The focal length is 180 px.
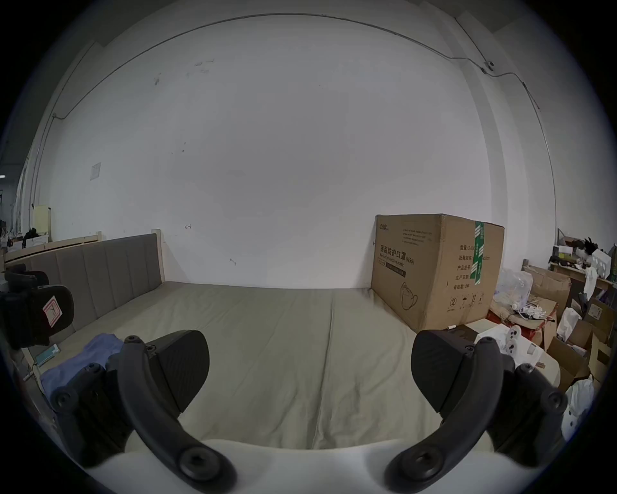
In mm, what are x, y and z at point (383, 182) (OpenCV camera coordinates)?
(503, -434, 1116)

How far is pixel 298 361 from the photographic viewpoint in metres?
0.505

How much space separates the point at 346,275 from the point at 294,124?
1.068 m

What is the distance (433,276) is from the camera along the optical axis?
0.589 meters

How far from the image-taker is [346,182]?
1.104 m

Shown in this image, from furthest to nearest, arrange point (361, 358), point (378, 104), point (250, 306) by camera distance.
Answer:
point (378, 104) > point (250, 306) > point (361, 358)

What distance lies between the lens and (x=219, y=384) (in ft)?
1.197

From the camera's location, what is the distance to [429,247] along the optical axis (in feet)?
2.043

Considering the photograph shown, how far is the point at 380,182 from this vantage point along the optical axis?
1.115 metres

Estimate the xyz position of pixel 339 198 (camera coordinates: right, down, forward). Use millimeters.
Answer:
(198, -308, 1118)

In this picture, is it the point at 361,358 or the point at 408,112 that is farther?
the point at 408,112

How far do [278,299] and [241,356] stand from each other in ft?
1.592

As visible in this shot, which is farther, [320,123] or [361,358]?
[320,123]

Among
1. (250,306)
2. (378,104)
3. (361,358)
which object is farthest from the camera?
(378,104)

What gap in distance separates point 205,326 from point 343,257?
2.929 feet

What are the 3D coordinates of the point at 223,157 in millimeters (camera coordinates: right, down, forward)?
(-558, -588, 1023)

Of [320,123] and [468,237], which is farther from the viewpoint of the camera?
[320,123]

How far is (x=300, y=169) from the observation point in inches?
42.27

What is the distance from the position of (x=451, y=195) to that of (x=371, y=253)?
2.877 ft

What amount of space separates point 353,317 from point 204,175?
123.1 cm

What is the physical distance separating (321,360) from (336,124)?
1304mm

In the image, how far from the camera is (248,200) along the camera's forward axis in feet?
3.540

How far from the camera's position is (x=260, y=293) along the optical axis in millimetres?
1050
